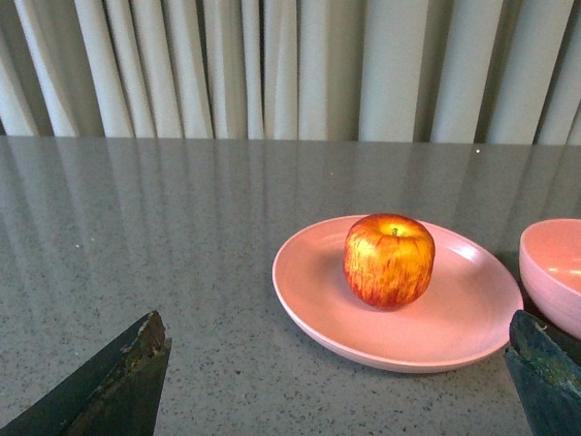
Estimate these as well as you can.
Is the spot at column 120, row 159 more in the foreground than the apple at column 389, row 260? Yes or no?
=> no
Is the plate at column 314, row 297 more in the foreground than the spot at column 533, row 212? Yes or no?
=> yes
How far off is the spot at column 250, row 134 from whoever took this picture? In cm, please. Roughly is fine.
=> Looks like 72 centimetres.
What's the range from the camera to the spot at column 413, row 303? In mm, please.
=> It's 333 millimetres away.
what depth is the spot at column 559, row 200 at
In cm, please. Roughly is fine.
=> Looks like 53 centimetres.
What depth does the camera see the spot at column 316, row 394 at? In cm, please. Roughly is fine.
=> Around 26 centimetres.
